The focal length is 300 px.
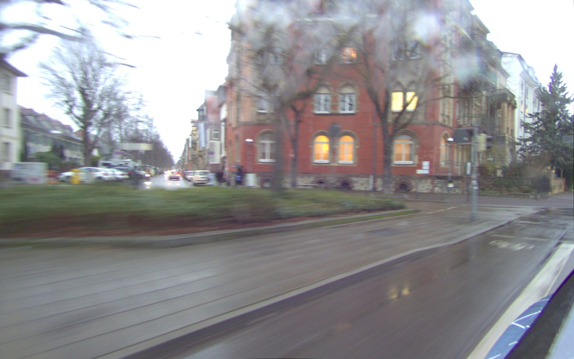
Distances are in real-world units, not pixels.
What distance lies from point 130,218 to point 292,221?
3596 millimetres

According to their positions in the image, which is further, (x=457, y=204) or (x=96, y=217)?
(x=457, y=204)

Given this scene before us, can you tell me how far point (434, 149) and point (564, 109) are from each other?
759 inches

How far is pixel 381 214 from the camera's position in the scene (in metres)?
9.77

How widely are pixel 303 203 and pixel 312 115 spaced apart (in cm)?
1676

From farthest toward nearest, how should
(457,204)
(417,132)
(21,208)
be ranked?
1. (417,132)
2. (457,204)
3. (21,208)

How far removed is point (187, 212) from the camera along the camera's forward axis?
18.8ft

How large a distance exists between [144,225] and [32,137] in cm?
4836

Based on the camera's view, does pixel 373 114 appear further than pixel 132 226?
Yes

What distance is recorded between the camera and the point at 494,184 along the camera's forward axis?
22.7 m

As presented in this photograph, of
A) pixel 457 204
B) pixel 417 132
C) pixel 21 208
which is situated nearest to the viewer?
pixel 21 208

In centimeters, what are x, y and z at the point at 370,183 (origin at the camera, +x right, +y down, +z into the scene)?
(703, 55, 2386)

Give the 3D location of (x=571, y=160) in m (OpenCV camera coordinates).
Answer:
(28.25, -1.43, 29.04)

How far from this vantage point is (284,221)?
728 cm

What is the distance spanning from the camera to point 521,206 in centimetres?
1457

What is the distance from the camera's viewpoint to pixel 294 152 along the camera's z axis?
70.8ft

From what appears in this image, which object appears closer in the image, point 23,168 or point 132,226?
point 132,226

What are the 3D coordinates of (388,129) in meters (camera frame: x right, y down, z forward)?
(8.29, -3.47, 23.26)

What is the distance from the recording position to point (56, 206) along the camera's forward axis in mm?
5115

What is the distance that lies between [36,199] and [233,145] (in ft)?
74.8

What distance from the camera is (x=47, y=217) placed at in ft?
17.3

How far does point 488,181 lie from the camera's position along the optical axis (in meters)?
22.4

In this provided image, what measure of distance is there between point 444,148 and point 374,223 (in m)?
19.3
